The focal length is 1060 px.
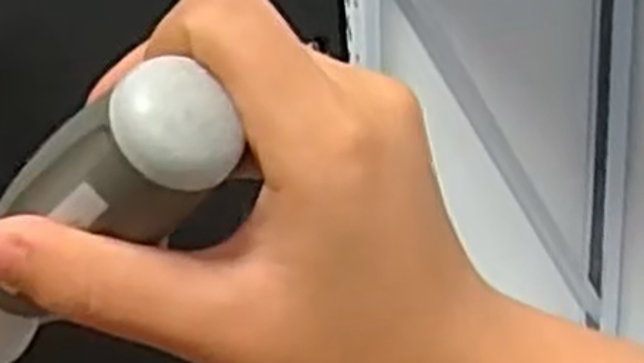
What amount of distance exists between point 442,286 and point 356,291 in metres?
0.020

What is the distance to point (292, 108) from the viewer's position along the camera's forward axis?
0.202m

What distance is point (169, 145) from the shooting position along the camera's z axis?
0.197 meters

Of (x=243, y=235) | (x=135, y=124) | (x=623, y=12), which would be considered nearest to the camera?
(x=135, y=124)

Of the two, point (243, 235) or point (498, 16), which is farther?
point (498, 16)

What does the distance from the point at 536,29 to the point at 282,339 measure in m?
1.303

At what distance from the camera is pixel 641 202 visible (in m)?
1.495

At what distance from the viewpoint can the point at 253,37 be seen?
0.203m

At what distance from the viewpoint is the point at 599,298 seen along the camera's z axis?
153.7 cm

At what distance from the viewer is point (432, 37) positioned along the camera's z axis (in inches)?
51.72

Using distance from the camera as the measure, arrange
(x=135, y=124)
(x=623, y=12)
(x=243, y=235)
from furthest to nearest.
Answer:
1. (x=623, y=12)
2. (x=243, y=235)
3. (x=135, y=124)

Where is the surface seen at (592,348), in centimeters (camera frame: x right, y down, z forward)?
(6.2, 3.8, 24.2)

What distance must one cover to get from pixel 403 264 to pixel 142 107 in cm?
6.0

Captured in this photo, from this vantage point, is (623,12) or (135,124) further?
(623,12)

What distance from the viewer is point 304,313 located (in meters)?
0.214

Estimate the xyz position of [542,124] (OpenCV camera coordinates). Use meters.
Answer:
(0.317, -0.081, 1.506)

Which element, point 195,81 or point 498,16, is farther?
point 498,16

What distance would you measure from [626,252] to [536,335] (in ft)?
4.410

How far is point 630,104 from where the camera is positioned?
1458mm

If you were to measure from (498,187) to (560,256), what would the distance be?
0.169m

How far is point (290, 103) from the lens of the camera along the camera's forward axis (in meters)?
0.202

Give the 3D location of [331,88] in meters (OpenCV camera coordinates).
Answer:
(0.002, -0.018, 0.208)

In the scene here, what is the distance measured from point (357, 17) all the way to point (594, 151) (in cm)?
49.0
